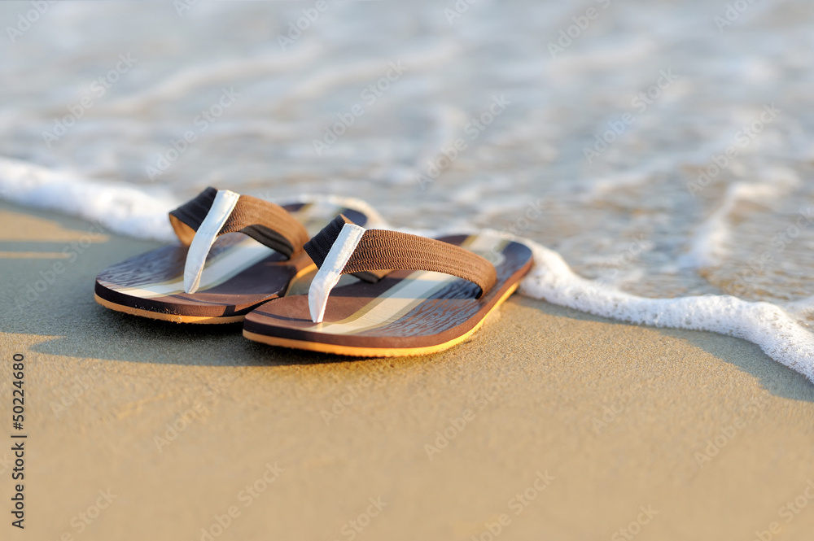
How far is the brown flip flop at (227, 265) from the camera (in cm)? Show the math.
Endpoints: (100, 303), (371, 212)
Physical size ≈ 22.1 cm
Size in pixels = sqrt((371 - 100)^2 + (303 - 212)^2) = 286 px
Focal length ≈ 2570 px
Distance from the camera = focal length * physical size / size in pixels = 2570 * 22.1 / 286 = 198.6 cm
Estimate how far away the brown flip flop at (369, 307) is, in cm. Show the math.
Endpoints: (244, 336), (532, 262)
Physical size ≈ 22.3 cm
Size in pixels = sqrt((532 - 244)^2 + (336 - 262)^2) = 297 px
Distance from the camera = focal length * physical size / size in pixels = 2570 * 22.3 / 297 = 193.0 cm
